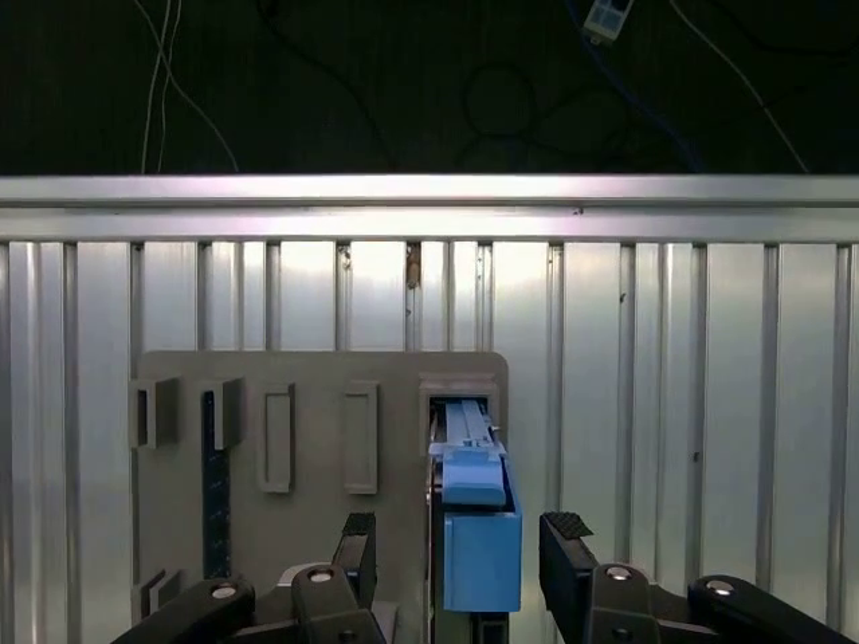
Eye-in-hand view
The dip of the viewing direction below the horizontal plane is 88 degrees.
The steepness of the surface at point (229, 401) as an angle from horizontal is 82 degrees.
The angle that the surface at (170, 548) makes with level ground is 5 degrees.
